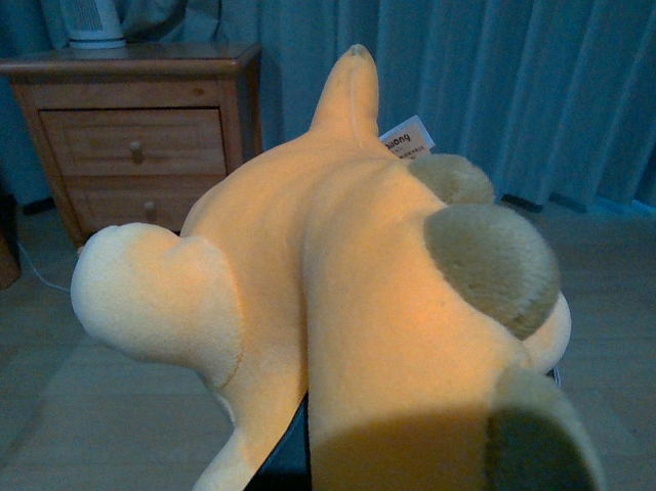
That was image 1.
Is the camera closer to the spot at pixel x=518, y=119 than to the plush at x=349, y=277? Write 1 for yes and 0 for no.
0
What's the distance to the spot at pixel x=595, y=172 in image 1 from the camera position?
About 1233mm
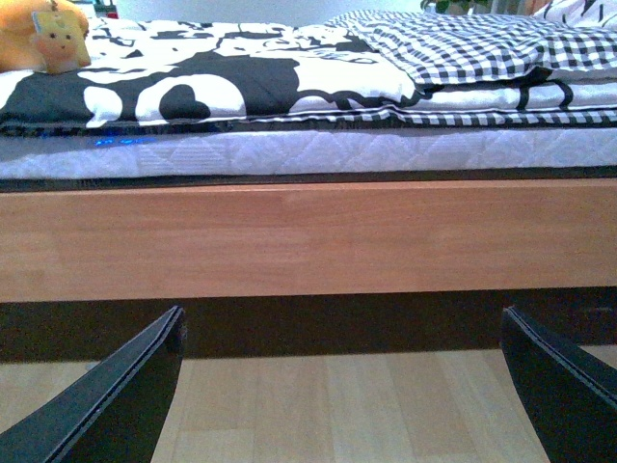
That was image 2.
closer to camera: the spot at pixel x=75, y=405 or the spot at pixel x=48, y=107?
The spot at pixel x=75, y=405
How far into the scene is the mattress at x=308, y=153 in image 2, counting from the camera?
About 455mm
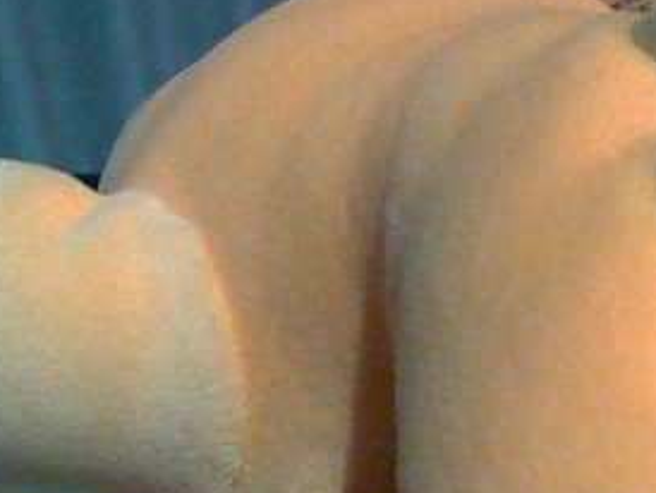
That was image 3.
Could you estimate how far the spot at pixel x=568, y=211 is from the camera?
About 67mm
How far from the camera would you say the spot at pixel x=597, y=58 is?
About 76mm
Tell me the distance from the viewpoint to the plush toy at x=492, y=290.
About 68mm
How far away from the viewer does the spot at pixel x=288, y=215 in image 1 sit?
About 114mm
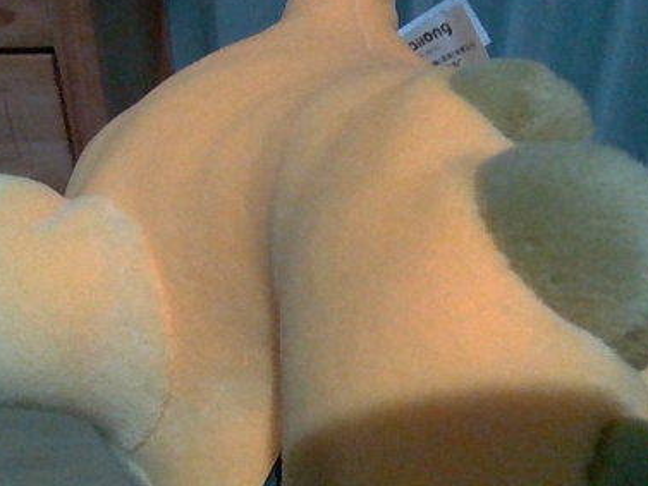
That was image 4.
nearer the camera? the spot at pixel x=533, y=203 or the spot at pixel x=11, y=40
The spot at pixel x=533, y=203
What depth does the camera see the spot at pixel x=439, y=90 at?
About 81mm
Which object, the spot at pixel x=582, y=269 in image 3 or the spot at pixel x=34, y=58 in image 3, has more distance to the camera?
The spot at pixel x=34, y=58 in image 3
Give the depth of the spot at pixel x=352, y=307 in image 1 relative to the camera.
About 67mm
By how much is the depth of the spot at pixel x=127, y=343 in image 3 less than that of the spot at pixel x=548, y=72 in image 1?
1048mm
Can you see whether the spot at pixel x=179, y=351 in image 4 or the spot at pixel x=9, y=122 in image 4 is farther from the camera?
The spot at pixel x=9, y=122 in image 4
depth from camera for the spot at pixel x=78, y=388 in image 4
About 117mm
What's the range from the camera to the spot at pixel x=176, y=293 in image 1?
About 118mm
